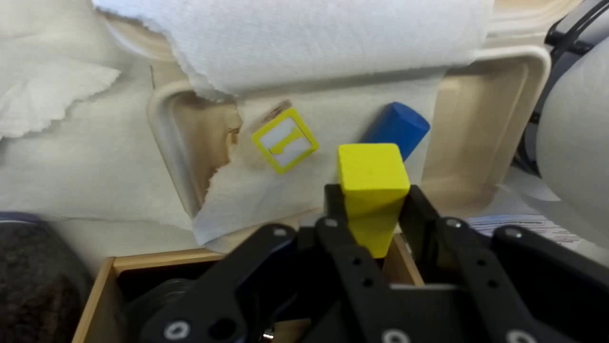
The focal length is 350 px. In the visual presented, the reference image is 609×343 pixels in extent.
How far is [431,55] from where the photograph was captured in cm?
18.2

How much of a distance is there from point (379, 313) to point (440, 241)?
51mm

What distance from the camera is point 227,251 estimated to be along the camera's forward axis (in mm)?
278

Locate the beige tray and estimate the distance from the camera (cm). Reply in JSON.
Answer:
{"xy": [476, 124], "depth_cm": 25.1}

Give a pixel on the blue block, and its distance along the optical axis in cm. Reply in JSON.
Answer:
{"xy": [398, 128], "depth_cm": 21.4}

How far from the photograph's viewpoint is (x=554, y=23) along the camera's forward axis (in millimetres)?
184

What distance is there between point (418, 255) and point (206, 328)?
92 mm

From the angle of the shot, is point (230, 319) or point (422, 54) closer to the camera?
point (230, 319)

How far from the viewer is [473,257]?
99mm

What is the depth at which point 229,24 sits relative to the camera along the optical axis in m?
0.162

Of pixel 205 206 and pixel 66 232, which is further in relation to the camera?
pixel 66 232

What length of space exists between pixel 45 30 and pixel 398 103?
20.3 cm

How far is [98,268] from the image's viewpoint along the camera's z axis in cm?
29.9

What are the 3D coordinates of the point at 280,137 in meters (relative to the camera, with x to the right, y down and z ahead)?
(-0.015, -0.020, 0.199)

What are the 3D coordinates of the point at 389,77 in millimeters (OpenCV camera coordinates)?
(51, -58, 214)

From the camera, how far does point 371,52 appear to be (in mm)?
175

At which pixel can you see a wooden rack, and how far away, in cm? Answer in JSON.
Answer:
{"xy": [167, 258], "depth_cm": 29.3}

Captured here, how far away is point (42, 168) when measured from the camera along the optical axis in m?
0.230

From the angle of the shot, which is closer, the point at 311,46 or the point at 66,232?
the point at 311,46

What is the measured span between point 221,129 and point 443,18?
5.70 inches

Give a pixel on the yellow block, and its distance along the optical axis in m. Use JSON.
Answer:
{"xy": [374, 166], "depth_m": 0.161}
